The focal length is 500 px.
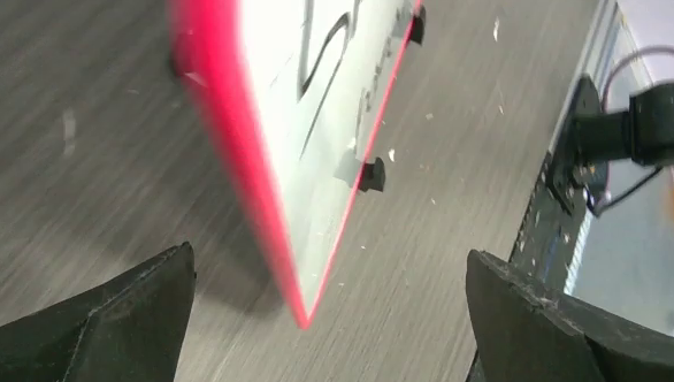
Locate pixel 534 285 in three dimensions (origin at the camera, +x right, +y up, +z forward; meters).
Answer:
(0.044, -0.021, 0.109)

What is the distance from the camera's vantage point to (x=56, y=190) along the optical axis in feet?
0.814

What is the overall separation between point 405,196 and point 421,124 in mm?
69

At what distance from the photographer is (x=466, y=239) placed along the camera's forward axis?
467 millimetres

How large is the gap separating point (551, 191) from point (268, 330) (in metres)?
0.406

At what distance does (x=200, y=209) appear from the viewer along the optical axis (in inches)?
11.69

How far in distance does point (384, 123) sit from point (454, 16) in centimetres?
16.1

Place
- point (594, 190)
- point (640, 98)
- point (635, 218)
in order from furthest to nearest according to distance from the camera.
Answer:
point (635, 218) > point (594, 190) > point (640, 98)

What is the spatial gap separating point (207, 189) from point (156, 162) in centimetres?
3.4

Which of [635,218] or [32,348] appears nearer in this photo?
[32,348]

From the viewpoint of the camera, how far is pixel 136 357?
0.347 feet

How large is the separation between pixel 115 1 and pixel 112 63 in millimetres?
36

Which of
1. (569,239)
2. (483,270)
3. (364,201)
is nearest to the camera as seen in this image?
(483,270)

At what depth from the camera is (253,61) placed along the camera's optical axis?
0.064 metres

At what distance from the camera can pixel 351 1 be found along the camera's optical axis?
12.5 centimetres

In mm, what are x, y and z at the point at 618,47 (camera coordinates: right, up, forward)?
(439, 224, 774)

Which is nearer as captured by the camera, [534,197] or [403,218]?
[403,218]

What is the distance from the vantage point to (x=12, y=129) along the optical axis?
238 mm

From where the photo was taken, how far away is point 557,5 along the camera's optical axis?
64.8cm

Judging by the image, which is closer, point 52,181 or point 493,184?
point 52,181

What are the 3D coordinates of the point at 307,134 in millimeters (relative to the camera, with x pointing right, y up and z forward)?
(-7, 13, 116)

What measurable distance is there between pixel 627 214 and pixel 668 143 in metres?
0.234

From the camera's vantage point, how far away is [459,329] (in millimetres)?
447
